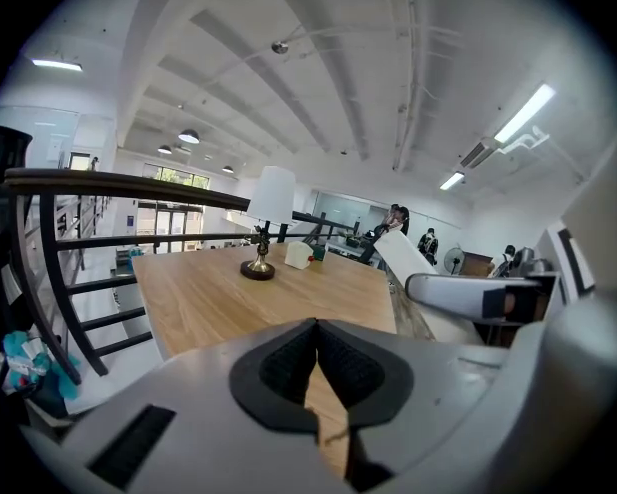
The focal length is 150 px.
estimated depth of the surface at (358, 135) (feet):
11.1
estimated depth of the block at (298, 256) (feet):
2.3
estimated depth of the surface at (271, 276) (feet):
1.8
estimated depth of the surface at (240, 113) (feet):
10.8
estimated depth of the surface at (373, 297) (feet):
2.0
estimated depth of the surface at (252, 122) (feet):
12.0
